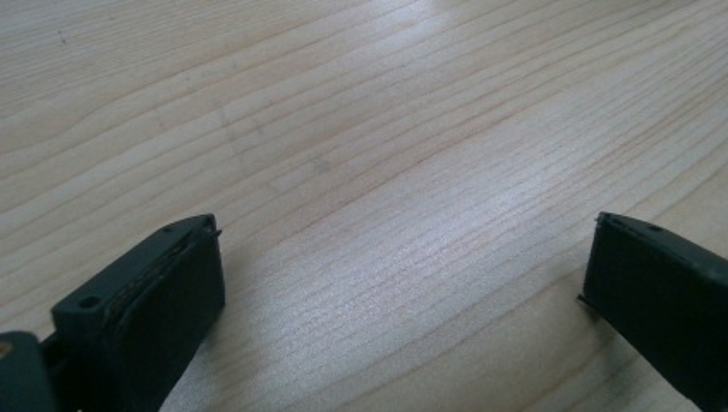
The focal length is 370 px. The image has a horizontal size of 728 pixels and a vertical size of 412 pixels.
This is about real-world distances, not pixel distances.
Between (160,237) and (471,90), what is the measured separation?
0.105 meters

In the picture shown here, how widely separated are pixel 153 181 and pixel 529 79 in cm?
12.8

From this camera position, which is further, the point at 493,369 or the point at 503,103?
the point at 503,103

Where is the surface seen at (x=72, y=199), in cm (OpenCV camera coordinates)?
(-8.8, -0.2, 11.1)

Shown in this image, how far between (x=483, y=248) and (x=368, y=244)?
1.24 inches

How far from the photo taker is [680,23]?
5.52 inches

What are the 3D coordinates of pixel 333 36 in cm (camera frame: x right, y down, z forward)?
(-1.1, -6.4, 14.0)

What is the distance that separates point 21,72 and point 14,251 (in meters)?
0.072

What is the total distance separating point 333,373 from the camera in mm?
89

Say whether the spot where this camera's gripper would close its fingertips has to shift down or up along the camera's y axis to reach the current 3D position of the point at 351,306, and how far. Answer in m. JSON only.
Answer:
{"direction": "down", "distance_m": 0.018}

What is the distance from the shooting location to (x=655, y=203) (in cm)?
10.7

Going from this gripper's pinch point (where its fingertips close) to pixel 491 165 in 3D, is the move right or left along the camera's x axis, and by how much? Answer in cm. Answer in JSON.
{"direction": "right", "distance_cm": 2.9}

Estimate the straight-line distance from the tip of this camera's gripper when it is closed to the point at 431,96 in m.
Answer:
0.048

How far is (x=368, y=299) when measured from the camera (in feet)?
0.317

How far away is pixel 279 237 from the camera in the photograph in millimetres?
105

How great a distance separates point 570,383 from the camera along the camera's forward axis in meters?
0.087

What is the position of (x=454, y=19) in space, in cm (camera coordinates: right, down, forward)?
(3.5, -7.2, 14.3)

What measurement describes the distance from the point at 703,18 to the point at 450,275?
0.145m

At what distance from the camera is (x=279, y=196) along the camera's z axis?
110 millimetres

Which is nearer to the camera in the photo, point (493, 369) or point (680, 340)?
point (680, 340)

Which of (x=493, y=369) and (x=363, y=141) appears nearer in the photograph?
(x=493, y=369)

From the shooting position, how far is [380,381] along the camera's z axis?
0.088 m

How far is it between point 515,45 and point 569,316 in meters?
0.097

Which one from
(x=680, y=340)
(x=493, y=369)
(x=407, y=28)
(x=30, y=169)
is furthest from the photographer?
(x=407, y=28)

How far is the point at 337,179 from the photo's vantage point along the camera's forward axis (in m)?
0.113

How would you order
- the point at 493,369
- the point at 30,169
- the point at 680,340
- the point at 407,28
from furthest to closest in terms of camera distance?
1. the point at 407,28
2. the point at 30,169
3. the point at 493,369
4. the point at 680,340

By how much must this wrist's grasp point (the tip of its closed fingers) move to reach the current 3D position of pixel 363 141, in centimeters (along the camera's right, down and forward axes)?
(-1.0, -2.8, 0.5)
